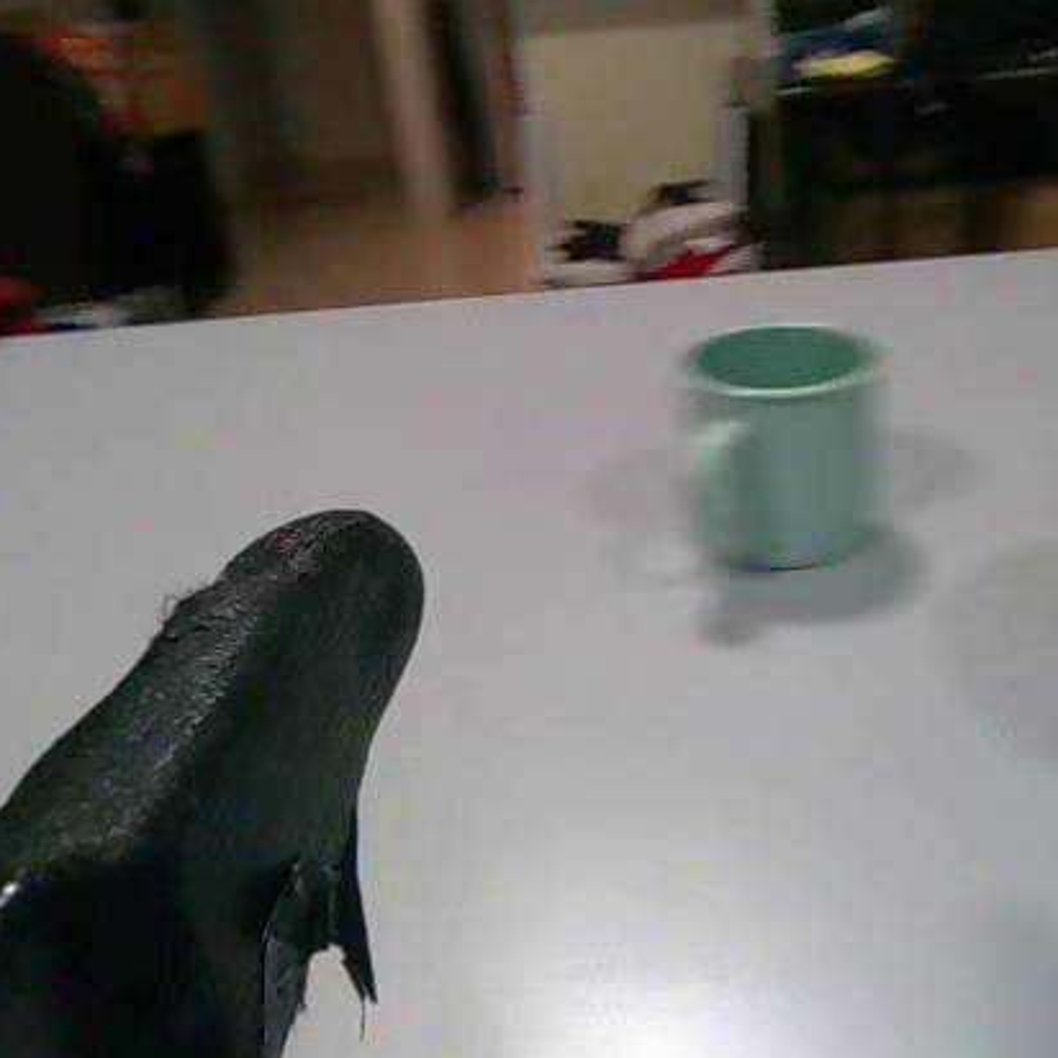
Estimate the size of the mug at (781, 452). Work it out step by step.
True size ≈ 10.3 cm
Edges: (781, 327), (781, 568)
Size in the image = 568 - 327 = 241 px
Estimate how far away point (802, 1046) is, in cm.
23.7
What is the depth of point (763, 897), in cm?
27.5
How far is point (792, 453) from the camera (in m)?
0.392
